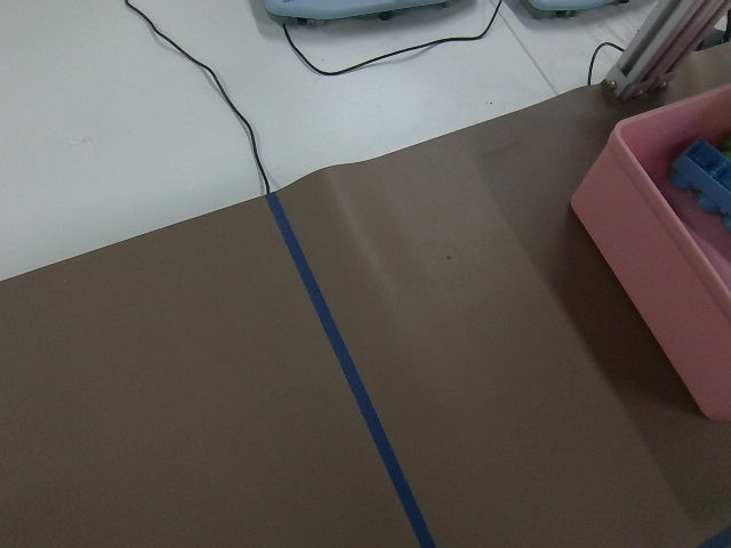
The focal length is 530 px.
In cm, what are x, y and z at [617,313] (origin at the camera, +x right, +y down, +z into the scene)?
(21.8, 3.2, 46.0)

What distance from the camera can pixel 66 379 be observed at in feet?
1.298

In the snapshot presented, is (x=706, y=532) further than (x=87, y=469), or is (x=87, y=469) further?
(x=706, y=532)

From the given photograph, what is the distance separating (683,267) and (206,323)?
0.365 meters

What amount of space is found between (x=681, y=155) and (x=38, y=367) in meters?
0.575

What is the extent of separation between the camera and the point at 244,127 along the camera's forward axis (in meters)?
0.627

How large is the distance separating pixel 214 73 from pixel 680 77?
53.5cm

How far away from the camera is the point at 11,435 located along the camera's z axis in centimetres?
37.7

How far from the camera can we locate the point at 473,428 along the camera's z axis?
0.412 metres

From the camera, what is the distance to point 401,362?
426 millimetres

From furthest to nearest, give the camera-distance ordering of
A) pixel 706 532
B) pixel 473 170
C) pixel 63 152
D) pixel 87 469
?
1. pixel 63 152
2. pixel 473 170
3. pixel 706 532
4. pixel 87 469

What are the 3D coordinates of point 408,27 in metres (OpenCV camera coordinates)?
(0.057, -0.334, 0.711)

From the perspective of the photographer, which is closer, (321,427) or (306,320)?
(321,427)

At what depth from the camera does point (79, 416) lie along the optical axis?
0.387m

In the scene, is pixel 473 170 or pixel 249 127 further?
pixel 249 127

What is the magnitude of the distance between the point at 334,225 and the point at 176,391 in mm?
187

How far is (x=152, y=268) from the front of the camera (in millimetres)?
436

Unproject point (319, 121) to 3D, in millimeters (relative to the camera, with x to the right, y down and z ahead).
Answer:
(-56, -188, 641)

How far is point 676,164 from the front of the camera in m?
0.501

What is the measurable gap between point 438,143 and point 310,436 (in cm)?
29.6

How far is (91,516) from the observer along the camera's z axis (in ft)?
1.191

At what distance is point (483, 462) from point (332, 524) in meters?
0.121

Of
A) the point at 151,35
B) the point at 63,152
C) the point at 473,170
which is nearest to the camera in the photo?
the point at 473,170
